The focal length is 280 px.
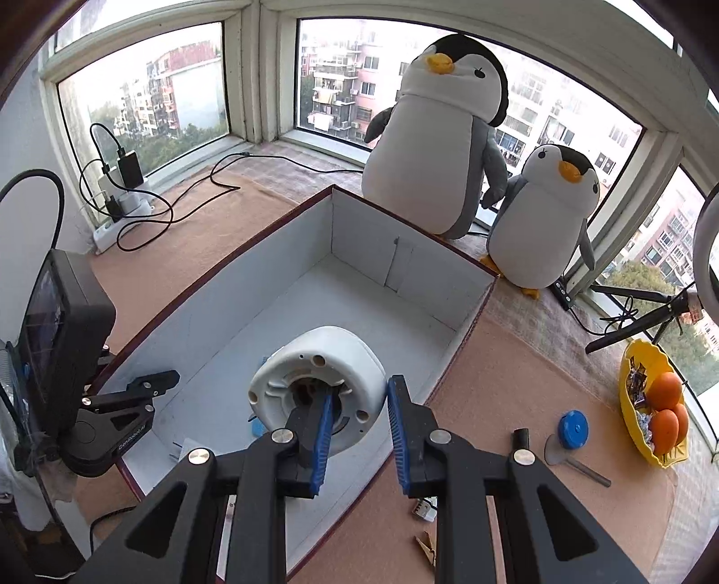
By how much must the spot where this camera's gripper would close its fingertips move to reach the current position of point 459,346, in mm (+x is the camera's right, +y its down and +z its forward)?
(68, -12, 55)

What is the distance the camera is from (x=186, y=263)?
0.32 meters

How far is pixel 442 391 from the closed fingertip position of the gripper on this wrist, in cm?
16.7

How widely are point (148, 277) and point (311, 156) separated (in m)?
0.39

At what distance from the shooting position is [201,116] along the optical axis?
1.367ft

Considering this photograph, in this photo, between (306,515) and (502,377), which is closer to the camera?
(306,515)

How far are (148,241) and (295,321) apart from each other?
294 mm

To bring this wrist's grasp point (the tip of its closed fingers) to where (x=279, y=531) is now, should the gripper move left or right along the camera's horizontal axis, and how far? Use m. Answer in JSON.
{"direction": "left", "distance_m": 0.019}

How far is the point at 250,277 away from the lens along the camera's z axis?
0.24 m

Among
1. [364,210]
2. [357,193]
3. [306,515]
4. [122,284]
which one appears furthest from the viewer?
[357,193]

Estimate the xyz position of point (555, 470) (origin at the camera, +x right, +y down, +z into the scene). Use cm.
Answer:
(22.2, 18.2, 21.9)

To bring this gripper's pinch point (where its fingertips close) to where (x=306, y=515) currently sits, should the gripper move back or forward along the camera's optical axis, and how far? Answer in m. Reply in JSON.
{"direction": "forward", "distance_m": 0.057}

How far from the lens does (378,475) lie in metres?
0.13

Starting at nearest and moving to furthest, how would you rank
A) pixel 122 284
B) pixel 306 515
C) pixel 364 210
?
1. pixel 306 515
2. pixel 364 210
3. pixel 122 284

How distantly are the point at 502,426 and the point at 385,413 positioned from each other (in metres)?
0.13

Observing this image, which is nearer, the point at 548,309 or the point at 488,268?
the point at 488,268

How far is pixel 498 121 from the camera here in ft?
0.85

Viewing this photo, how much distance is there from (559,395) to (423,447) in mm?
314

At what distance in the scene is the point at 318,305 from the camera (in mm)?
305

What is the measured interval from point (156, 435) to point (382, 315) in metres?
0.28

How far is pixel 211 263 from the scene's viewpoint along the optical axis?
32.4 cm

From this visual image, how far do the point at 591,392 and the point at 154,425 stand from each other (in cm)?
53.8

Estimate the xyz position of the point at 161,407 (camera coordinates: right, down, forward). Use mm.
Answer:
(-201, 96, 213)

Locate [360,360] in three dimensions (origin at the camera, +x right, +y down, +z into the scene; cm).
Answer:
(0.0, 1.9, 10.4)

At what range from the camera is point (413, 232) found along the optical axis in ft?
0.81

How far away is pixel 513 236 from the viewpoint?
12.51 inches

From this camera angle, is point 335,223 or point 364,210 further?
point 335,223
